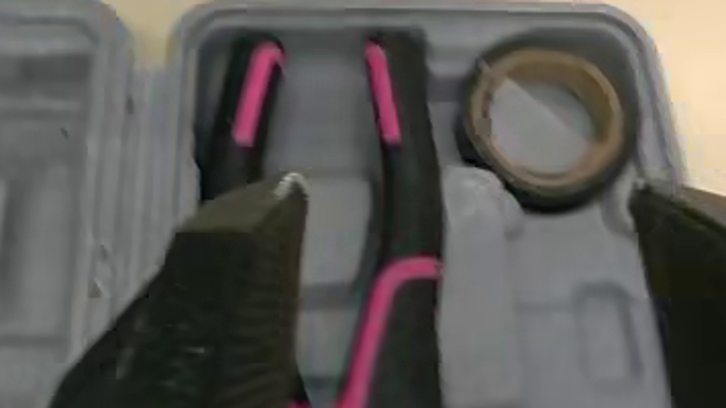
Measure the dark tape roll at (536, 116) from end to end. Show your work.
Physical size ≈ 4.3 cm
Opposite edges: (476, 69), (615, 179)
Size in pixels = √((615 - 476)² + (179 - 69)²) = 177 px
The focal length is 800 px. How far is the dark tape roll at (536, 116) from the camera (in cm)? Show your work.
Distance from the camera = focal length × physical size / size in pixels = 800 × 4.3 / 177 = 19.4 cm
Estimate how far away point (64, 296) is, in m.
0.167
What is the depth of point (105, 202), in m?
0.169
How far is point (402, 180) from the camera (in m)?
0.181
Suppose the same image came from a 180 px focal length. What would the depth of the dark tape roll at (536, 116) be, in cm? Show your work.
Distance from the camera = focal length × physical size / size in pixels = 180 × 4.3 / 177 = 4.4 cm
